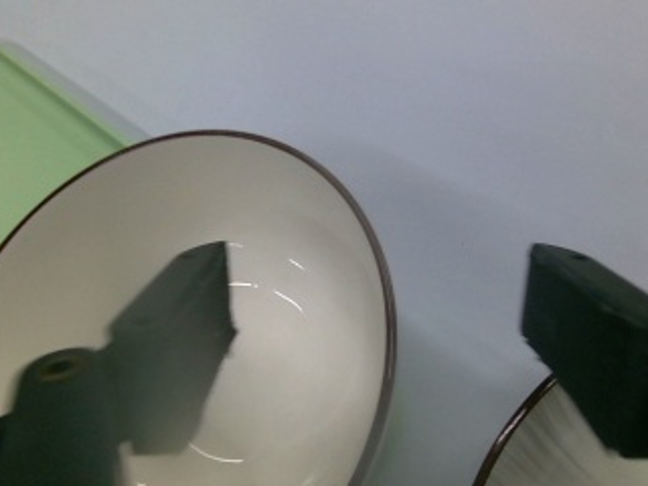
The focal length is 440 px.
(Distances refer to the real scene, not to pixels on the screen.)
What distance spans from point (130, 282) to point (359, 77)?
0.464ft

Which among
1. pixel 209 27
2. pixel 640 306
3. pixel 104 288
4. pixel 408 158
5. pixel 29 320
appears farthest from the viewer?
pixel 209 27

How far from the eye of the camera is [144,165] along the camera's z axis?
0.12 metres

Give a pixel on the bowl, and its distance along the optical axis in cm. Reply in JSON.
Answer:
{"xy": [314, 304], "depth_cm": 14.7}

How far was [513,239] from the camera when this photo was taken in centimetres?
15.8

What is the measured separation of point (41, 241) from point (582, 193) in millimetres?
172

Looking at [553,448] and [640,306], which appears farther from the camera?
[553,448]

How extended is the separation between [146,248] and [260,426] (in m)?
0.07

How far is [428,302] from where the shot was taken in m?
0.16

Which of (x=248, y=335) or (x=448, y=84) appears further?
(x=448, y=84)

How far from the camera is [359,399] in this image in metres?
0.14

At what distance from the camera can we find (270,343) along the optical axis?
15.8 cm

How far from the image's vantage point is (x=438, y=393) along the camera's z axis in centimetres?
14.2

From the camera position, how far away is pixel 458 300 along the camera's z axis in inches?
6.04

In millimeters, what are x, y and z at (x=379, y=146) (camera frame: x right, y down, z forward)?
(24, -42, 190)

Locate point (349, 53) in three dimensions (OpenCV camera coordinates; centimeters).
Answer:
(1.3, -9.5, 21.9)

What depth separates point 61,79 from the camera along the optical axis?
0.27 m

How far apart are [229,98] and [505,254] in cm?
15.4
